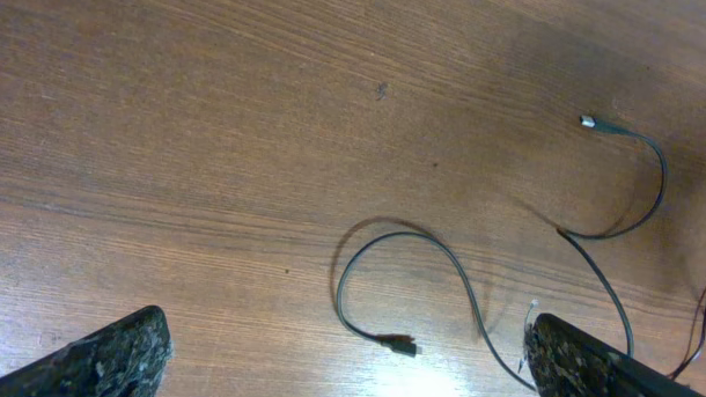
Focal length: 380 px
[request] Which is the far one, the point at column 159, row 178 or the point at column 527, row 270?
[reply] The point at column 527, row 270.
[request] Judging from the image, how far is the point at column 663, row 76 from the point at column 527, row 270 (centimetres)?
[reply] 27.4 centimetres.
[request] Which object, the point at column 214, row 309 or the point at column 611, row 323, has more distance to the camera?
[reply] The point at column 611, row 323.
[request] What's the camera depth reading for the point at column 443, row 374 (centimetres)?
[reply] 38.0 centimetres.
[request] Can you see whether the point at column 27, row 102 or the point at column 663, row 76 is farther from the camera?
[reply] The point at column 663, row 76.
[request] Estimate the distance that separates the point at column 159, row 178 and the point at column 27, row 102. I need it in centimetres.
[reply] 10.3 centimetres.
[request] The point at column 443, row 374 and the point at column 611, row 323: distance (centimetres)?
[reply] 21.7 centimetres.
